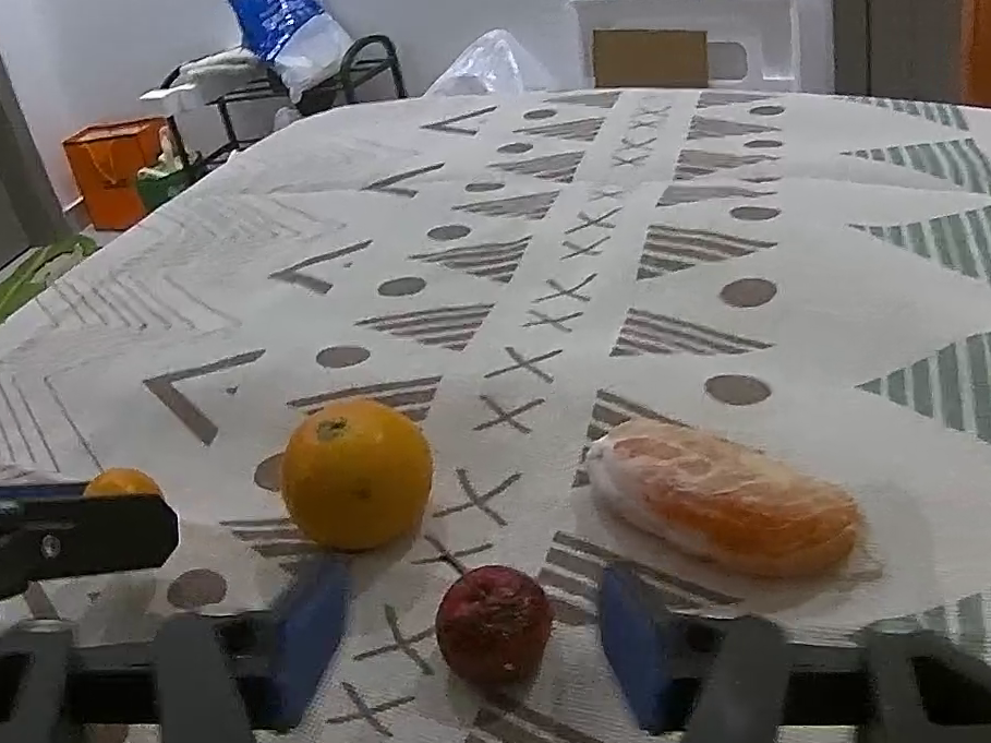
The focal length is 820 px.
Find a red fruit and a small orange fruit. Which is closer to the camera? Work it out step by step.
Red fruit: pixel (491, 626), depth ~ 16.2 cm
Small orange fruit: pixel (358, 469), depth ~ 19.6 cm
Compare the depths: 16.2 < 19.6
Answer: red fruit
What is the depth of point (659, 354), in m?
0.244
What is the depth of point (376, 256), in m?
0.334
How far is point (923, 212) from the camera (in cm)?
28.0
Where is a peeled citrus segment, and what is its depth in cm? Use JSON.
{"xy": [727, 504], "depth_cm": 17.2}
